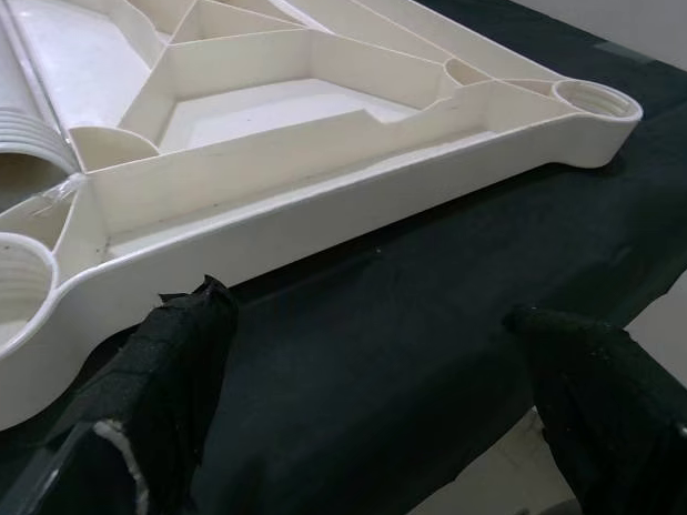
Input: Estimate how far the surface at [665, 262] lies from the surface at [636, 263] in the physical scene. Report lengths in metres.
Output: Just about 0.036 m.
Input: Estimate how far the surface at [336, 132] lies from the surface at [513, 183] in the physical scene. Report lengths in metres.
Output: Just about 0.113 m.
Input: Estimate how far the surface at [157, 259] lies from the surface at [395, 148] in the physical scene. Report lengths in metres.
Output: Just about 0.152 m.
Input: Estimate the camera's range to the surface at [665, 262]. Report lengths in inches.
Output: It's 10.2 in away.
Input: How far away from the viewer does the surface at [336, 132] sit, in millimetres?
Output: That's 226 mm.
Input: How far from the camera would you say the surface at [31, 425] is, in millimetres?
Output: Roughly 139 mm.
